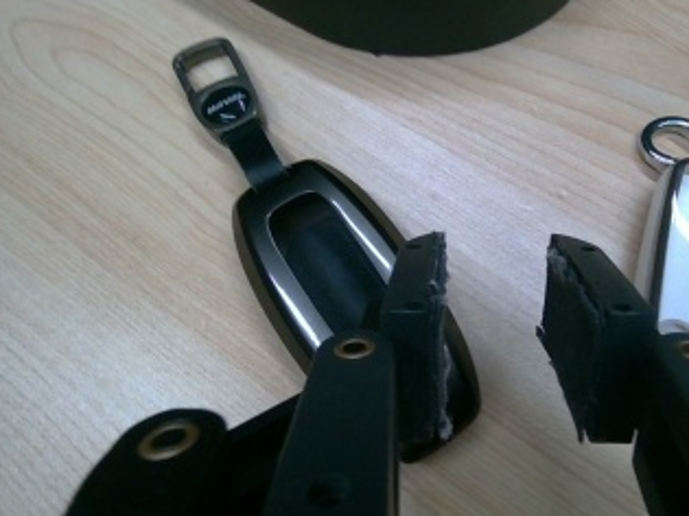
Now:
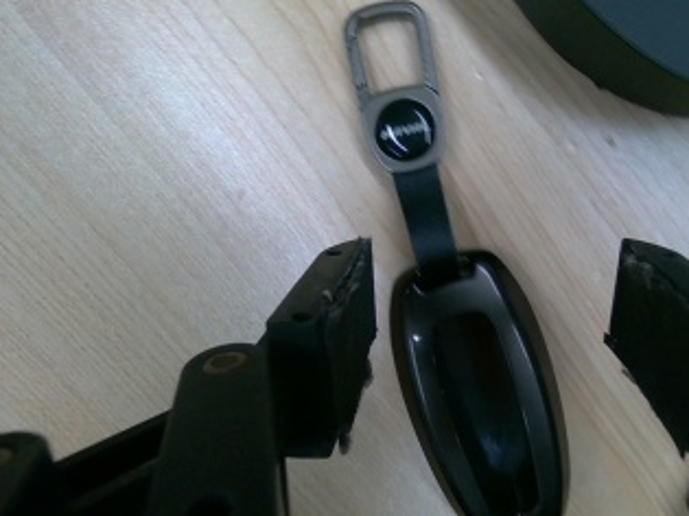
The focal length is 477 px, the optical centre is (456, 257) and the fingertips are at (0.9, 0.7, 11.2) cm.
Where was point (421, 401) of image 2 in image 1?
[275, 287]
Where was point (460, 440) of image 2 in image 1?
[327, 306]
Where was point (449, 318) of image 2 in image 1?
[284, 204]
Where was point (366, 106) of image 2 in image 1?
[194, 101]
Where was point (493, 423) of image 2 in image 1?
[356, 286]
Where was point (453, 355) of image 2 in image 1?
[299, 235]
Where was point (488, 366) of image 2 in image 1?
[333, 234]
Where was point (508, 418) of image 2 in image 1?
[368, 278]
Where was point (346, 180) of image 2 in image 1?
[191, 165]
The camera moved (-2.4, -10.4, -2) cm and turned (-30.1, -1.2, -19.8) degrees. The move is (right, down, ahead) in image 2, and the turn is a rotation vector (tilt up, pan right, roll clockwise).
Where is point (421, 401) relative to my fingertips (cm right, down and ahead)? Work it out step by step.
Same point in image 1: (275, 287)
Lens distortion: small
Corrected for the turn = (275, 287) rotated by (30.1, 1.2, 19.8) degrees = (308, -50)
Shift in y = -50 - 401 = -451 px
Pixels from centre = -50 - 257 = -307 px
Depth = (focal length * move down - pixels from centre * move ahead) / shift = (477 * (-10.4) - (-307) * (-2)) / (-451) = (-4960.8 - 614) / (-451) = -5574.8 / (-451) = 12.4 cm
Right of the camera = (x - centre x) * depth / focal length = (421 - 456) * 12.4 / 477 = -0.9 cm
Down from the camera = (y - centre y) * depth / focal length = (401 - 257) * 12.4 / 477 = 3.7 cm
From the fingertips = (right, down, depth) - fingertips = (-0.9, 3.7, 12.4) - (0.9, 0.7, 11.2) = (-1.8, 3.0, 1.2) cm
Between the fingers? no
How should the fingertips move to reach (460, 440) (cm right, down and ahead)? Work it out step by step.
Same point in image 1: (327, 306)
Lens distortion: small
Corrected for the turn = (327, 306) rotated by (30.1, 1.2, 19.8) degrees = (360, -5)
Shift in y = -5 - 440 = -445 px
Pixels from centre = -5 - 257 = -262 px
Depth = (focal length * move down - pixels from centre * move ahead) / shift = (477 * (-10.4) - (-262) * (-2)) / (-445) = (-4960.8 - 524) / (-445) = -5484.8 / (-445) = 12.3 cm
Right of the camera = (x - centre x) * depth / focal length = (460 - 456) * 12.3 / 477 = 0.1 cm
Down from the camera = (y - centre y) * depth / focal length = (440 - 257) * 12.3 / 477 = 4.7 cm
From the fingertips = (right, down, depth) - fingertips = (0.1, 4.7, 12.3) - (0.9, 0.7, 11.2) = (-0.8, 4.0, 1.1) cm
Between the fingers? no
